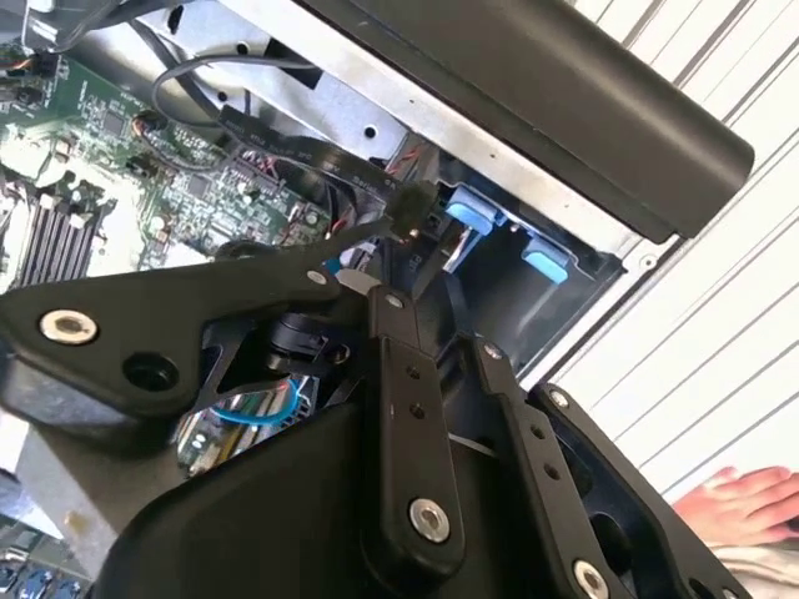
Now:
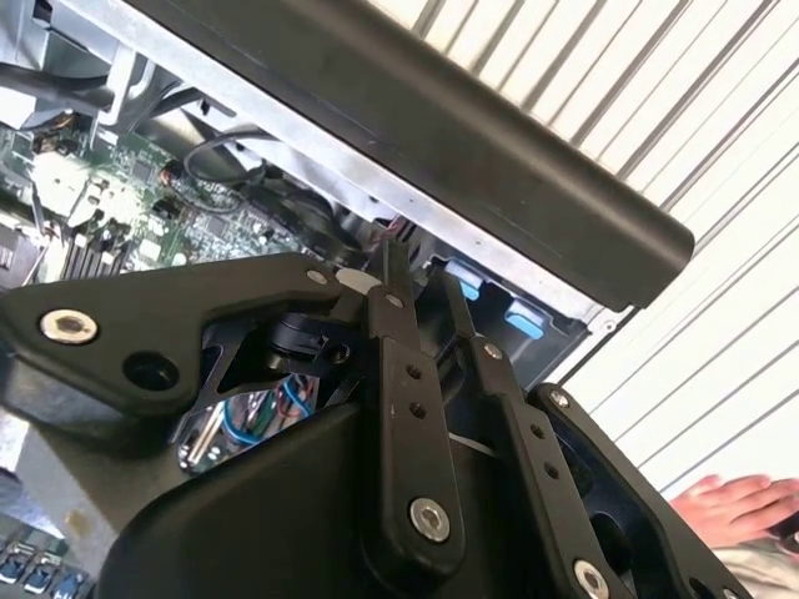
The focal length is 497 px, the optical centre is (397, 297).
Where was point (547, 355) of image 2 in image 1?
[568, 309]
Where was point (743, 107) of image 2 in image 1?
[781, 45]
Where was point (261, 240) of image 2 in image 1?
[246, 200]
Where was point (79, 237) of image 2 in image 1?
[44, 198]
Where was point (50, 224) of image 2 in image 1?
[14, 185]
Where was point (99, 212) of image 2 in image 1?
[69, 174]
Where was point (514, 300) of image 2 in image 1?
[533, 238]
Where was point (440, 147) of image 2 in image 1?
[447, 30]
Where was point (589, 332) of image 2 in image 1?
[624, 270]
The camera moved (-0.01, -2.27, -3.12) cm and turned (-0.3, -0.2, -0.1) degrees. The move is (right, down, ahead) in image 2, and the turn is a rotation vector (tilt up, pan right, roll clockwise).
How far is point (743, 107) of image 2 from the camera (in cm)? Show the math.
Match in image 1: (781, 45)
Lens distortion: small
Corrected for the turn = (781, 45) rotated by (0.3, 0.2, 0.1) degrees = (785, 42)
Shift in y = 42 − 107 = -65 px
Pixels from centre = 42 − 297 = -255 px
Depth = (focal length × move down − pixels from centre × move ahead) / shift = (497 × (-2.27) − (-255) × (-3.12)) / (-65) = (-1128.19 − 795.6) / (-65) = -1923.79 / (-65) = 29.6 cm
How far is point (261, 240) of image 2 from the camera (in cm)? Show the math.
Match in image 1: (246, 200)
Lens distortion: small
Corrected for the turn = (246, 200) rotated by (0.3, 0.2, 0.1) degrees = (248, 197)
Shift in y = 197 − 240 = -43 px
Pixels from centre = 197 − 297 = -100 px
Depth = (focal length × move down − pixels from centre × move ahead) / shift = (497 × (-2.27) − (-100) × (-3.12)) / (-43) = (-1128.19 − 312) / (-43) = -1440.19 / (-43) = 33.5 cm
